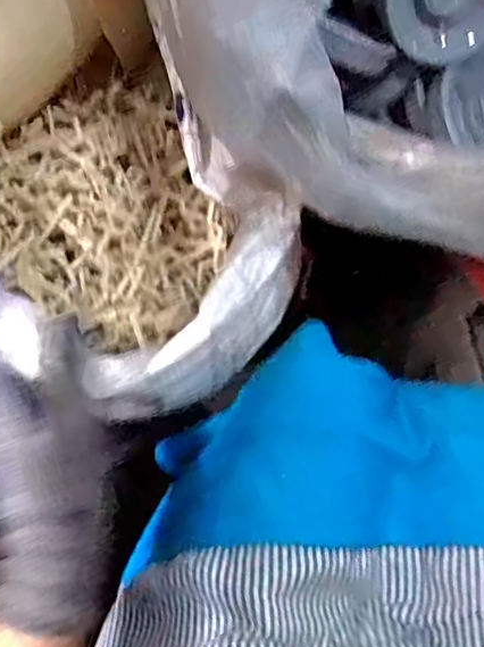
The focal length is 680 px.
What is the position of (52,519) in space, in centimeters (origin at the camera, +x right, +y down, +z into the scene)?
(-9.6, 9.9, 34.8)

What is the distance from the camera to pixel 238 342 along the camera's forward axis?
60.3cm

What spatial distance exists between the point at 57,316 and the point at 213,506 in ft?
0.811

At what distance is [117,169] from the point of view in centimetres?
70.0

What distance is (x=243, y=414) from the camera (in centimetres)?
51.9

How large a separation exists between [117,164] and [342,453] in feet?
1.267

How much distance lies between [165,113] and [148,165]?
11.1 cm

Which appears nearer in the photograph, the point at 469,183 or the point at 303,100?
the point at 303,100

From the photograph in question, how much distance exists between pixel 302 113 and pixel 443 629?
0.367 meters

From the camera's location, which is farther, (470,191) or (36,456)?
(470,191)

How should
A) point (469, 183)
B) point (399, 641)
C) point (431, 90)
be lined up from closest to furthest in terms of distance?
point (399, 641) < point (469, 183) < point (431, 90)

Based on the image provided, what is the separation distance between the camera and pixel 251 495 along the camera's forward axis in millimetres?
510

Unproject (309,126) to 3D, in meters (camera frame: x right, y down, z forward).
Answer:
(0.050, -0.145, 0.492)

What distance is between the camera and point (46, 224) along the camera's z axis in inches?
25.65

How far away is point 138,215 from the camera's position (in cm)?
67.0

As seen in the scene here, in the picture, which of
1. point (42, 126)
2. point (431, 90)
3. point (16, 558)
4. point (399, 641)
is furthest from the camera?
point (42, 126)

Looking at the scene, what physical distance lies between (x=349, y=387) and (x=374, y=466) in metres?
0.060

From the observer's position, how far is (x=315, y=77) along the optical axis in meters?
0.474

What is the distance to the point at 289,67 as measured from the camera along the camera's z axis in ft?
1.565

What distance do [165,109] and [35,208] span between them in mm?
220

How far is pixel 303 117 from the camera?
49.0 centimetres

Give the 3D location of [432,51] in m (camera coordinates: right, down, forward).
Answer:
(0.170, -0.242, 0.589)
